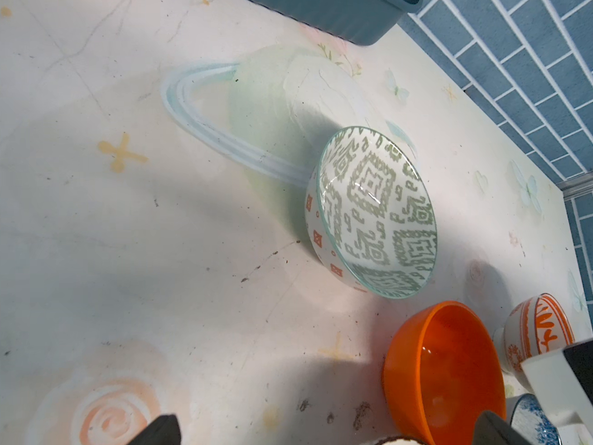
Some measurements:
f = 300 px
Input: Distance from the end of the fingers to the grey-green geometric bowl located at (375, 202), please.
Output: I estimate 0.192 metres.
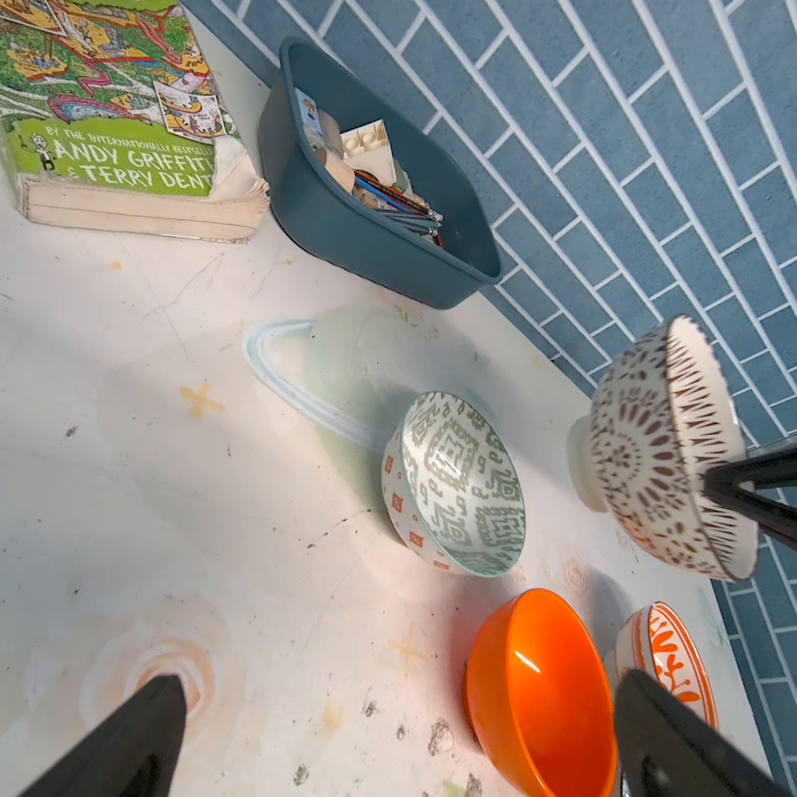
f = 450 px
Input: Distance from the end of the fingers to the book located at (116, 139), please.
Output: I estimate 0.283 metres.
